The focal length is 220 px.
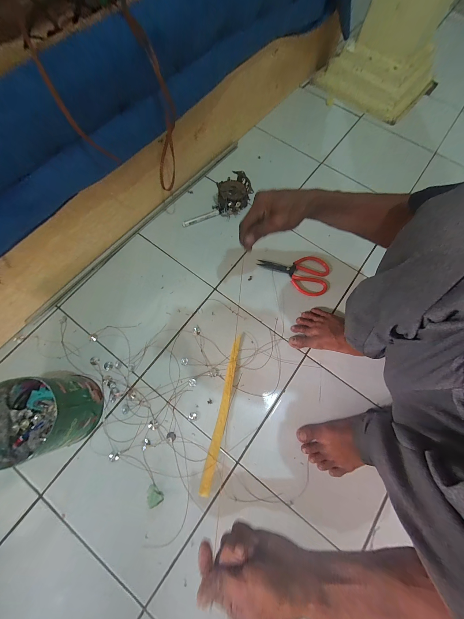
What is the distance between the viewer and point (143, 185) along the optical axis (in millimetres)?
592

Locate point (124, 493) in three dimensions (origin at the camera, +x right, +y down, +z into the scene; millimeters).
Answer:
(-226, 389, 465)

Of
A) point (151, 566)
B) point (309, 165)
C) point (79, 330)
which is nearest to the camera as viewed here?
point (151, 566)

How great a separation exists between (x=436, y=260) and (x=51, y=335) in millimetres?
752

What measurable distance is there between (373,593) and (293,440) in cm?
26.1

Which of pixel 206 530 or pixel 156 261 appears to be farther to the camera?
pixel 156 261

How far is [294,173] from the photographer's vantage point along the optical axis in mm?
802

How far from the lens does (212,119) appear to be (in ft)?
2.076

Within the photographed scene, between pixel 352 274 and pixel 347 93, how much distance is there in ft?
2.438

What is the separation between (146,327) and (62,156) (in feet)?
1.242

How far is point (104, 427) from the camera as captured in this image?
0.503m

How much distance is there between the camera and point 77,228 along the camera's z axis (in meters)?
0.520

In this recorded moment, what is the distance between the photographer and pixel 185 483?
47.4cm

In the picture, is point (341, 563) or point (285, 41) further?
point (285, 41)

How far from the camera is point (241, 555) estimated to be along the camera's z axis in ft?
0.891

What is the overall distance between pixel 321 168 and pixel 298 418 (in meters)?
0.741

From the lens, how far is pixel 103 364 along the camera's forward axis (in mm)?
545

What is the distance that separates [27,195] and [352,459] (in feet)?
2.719

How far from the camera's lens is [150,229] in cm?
65.8

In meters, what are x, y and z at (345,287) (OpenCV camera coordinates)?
(0.315, -0.061, 0.610)

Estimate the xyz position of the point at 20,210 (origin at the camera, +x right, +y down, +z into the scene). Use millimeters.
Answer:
(-387, -182, 403)

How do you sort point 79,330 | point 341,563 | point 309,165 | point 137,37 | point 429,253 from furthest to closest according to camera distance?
point 309,165, point 79,330, point 137,37, point 341,563, point 429,253

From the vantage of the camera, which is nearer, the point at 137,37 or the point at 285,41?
the point at 137,37
